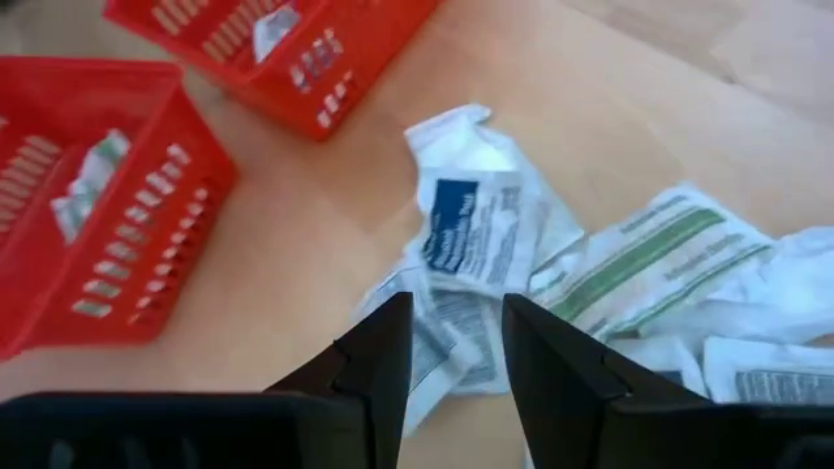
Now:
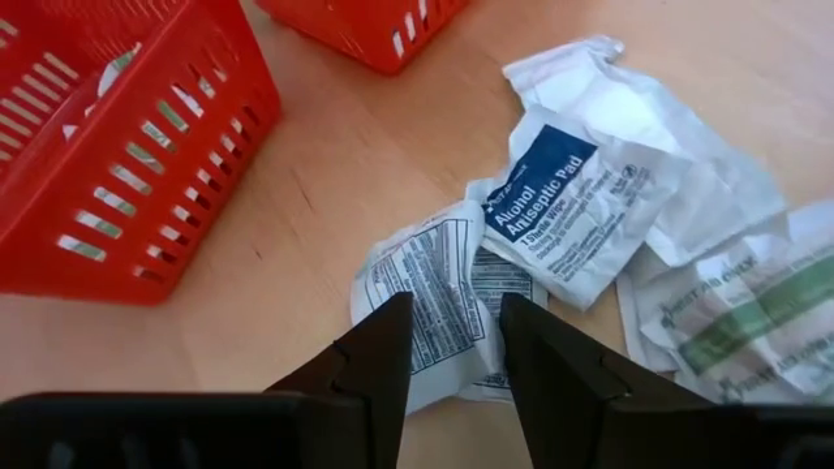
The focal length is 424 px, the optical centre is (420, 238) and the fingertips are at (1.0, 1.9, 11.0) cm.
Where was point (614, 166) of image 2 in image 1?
[495, 191]
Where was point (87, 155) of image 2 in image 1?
[90, 242]
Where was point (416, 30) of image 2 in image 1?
[337, 105]
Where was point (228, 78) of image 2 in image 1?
[191, 160]
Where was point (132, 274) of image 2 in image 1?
[128, 322]
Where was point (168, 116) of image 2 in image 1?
[147, 198]
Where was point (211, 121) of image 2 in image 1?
[180, 195]
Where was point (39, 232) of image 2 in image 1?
[60, 303]
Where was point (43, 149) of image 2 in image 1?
[33, 217]
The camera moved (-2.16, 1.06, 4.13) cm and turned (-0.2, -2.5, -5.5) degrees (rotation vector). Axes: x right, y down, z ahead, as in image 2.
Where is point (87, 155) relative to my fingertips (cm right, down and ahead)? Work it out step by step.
Same point in image 1: (90, 242)
Lens distortion: small
Corrected for the turn = (90, 242) rotated by (0.2, 2.5, 5.5) degrees = (120, 211)
Parallax in y = 211 − 155 = 56 px
Pixels from centre = 211 − 238 = -27 px
Depth = (focal length × move down − pixels from centre × move ahead) / parallax = (424 × 1.06 − (-27) × 4.13) / 56 = (449.44 − (-111.51)) / 56 = 560.95 / 56 = 10.0 cm
Right of the camera ≈ -8.0 cm
Down from the camera ≈ -2.0 cm
From the fingertips = (right, down, depth) − fingertips = (-8.0, -2.0, 10.0) − (1.0, 1.9, 11.0) = (-9.0, -3.9, -1.0) cm
Between the fingers? no
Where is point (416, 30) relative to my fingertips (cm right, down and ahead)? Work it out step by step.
Same point in image 1: (337, 105)
Lens distortion: small
Corrected for the turn = (337, 105) rotated by (0.2, 2.5, 5.5) degrees = (369, 98)
Parallax in y = 98 − 30 = 68 px
Pixels from centre = 98 − 238 = -140 px
Depth = (focal length × move down − pixels from centre × move ahead) / parallax = (424 × 1.06 − (-140) × 4.13) / 68 = (449.44 − (-578.2)) / 68 = 1027.64 / 68 = 15.1 cm
Right of the camera = (x − centre x) × depth / focal length = (416 − 420) × 15.1 / 424 = -0.1 cm
Down from the camera = (y − centre y) × depth / focal length = (30 − 238) × 15.1 / 424 = -7.4 cm
From the fingertips = (right, down, depth) − fingertips = (-0.1, -7.4, 15.1) − (1.0, 1.9, 11.0) = (-1.1, -9.3, 4.1) cm
Between the fingers? no
